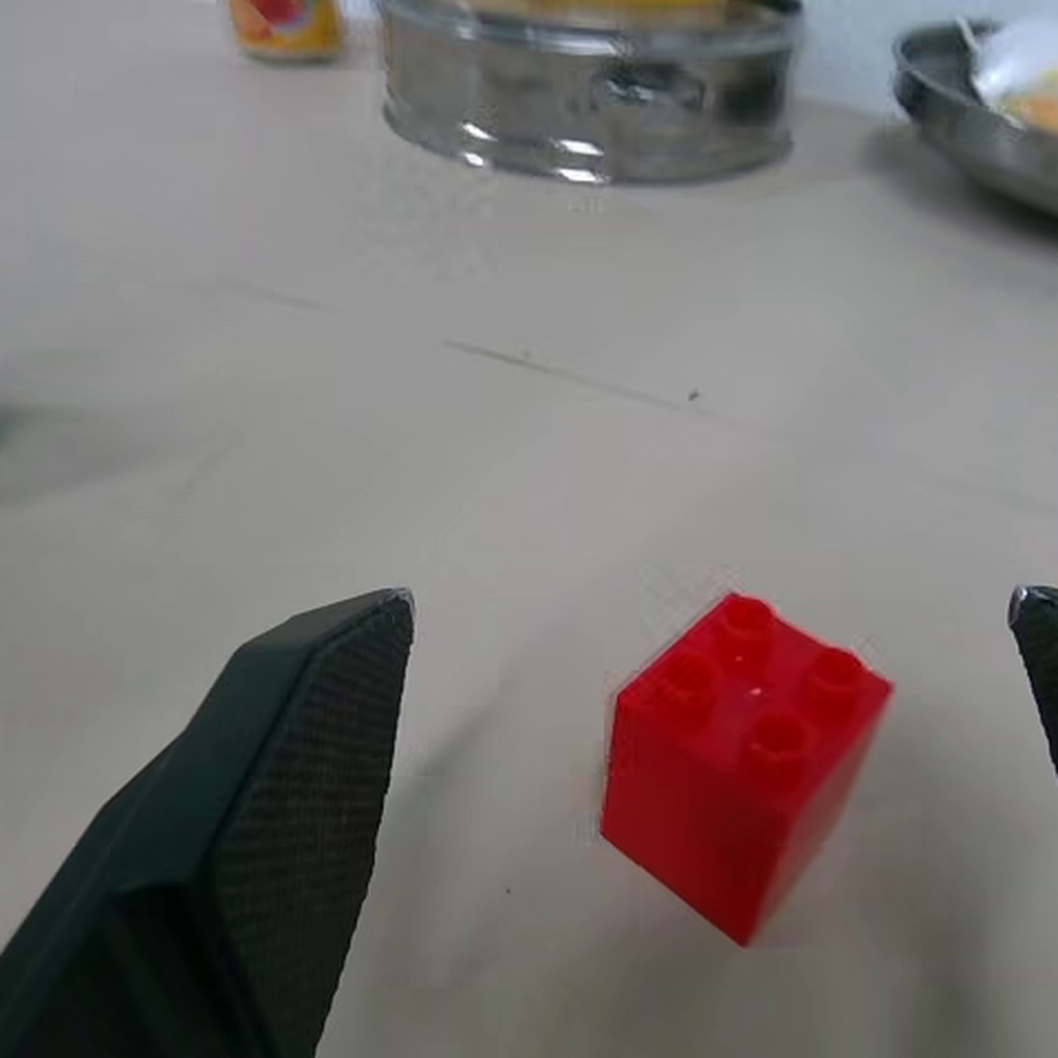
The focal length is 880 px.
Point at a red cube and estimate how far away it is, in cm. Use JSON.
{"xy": [746, 754], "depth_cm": 11.6}
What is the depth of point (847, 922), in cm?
13.7
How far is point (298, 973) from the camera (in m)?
0.068
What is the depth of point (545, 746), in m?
0.156
